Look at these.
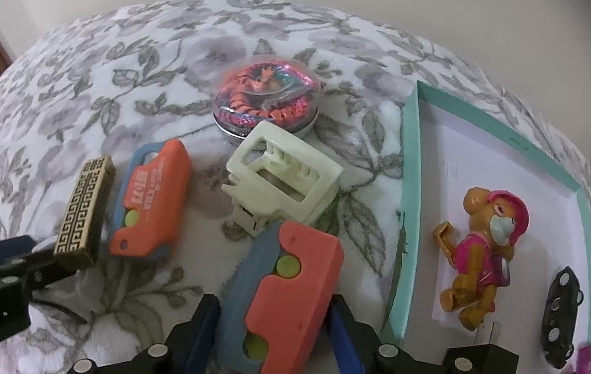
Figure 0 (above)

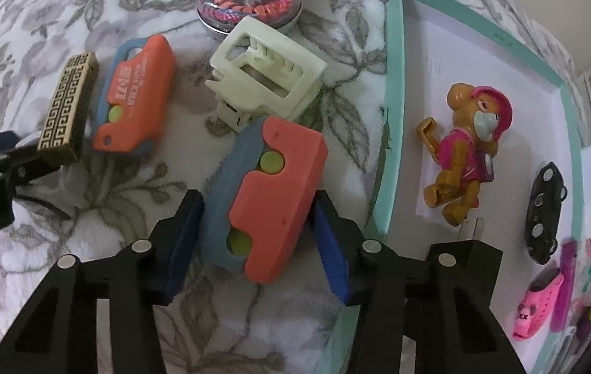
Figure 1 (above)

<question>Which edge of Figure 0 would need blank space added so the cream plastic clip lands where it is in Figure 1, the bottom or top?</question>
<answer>bottom</answer>
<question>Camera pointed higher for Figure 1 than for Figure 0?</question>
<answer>no</answer>
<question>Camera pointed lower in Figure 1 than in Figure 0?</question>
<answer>yes</answer>
